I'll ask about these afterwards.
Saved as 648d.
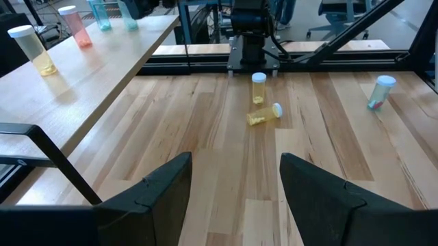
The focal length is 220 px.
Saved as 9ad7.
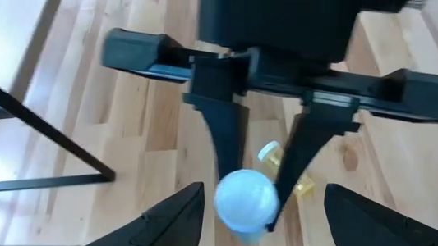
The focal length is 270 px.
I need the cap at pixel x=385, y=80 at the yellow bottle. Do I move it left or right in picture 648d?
Left
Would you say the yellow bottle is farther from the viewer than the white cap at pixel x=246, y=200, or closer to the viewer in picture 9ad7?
Farther
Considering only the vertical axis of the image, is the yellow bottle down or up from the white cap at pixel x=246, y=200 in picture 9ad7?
Up
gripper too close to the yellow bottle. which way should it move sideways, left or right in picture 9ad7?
Left
